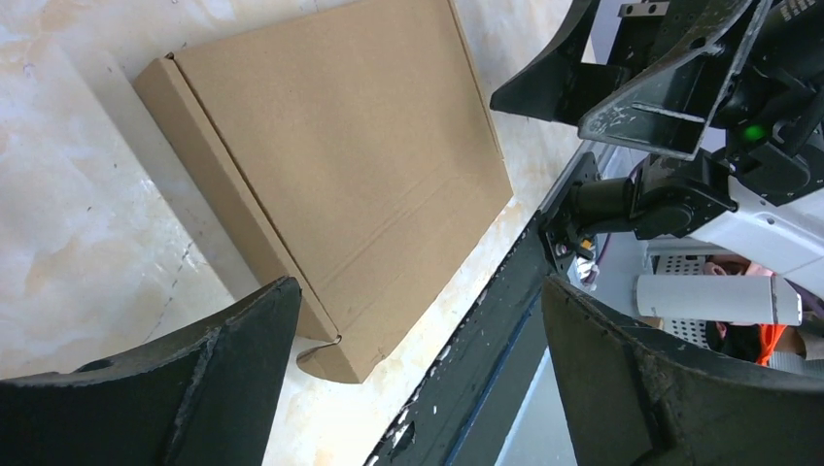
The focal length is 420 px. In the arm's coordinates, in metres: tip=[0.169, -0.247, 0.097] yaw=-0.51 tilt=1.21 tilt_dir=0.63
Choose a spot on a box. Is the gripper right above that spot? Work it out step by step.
Box: pixel (322, 116)
Spot straight below the gripper: (323, 289)
Error right in the picture: about -0.007 m
Error up in the picture: about 0.078 m
Picture right, in the arm's axes = (cos(yaw), sin(yaw)) = (cos(-0.51), sin(-0.51)) = (0.873, -0.488)
Picture up, in the arm's axes = (-sin(yaw), cos(yaw)) = (0.488, 0.873)
Move = error right * picture right + error up * picture up = -0.007 * (0.873, -0.488) + 0.078 * (0.488, 0.873) = (0.032, 0.072) m
Goal = tip + move = (0.169, -0.247) + (0.032, 0.072) = (0.201, -0.175) m
Length of the move = sqrt(0.032^2 + 0.072^2) = 0.079 m
Lined up (within 0.02 m)? 0.079 >= 0.02, so no
